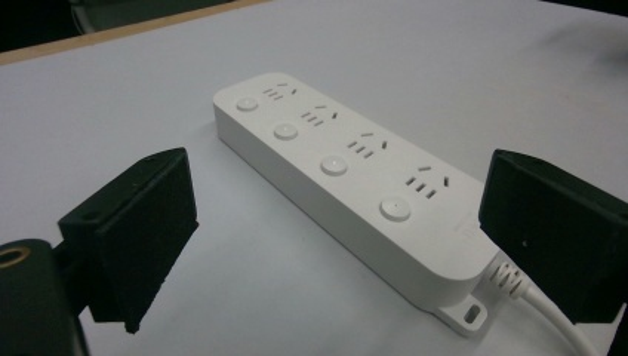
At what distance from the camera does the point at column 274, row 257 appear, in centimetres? Its depth is about 17.2 cm.
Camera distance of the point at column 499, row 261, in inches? Estimated at 6.1 in.
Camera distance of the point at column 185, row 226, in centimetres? Looks like 8.8 cm.
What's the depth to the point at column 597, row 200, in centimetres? 6.6 cm from the camera.
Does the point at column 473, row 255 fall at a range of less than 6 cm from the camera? No.
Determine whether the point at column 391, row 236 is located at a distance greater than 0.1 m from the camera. Yes.
